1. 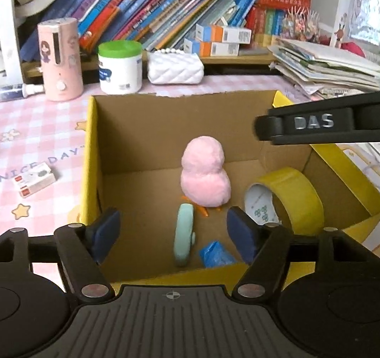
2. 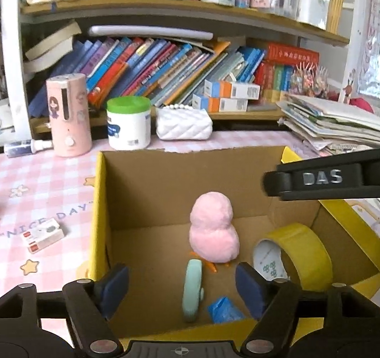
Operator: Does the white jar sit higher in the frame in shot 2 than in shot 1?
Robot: No
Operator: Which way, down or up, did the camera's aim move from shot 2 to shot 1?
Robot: Down
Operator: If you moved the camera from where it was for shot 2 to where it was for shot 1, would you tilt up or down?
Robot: Down
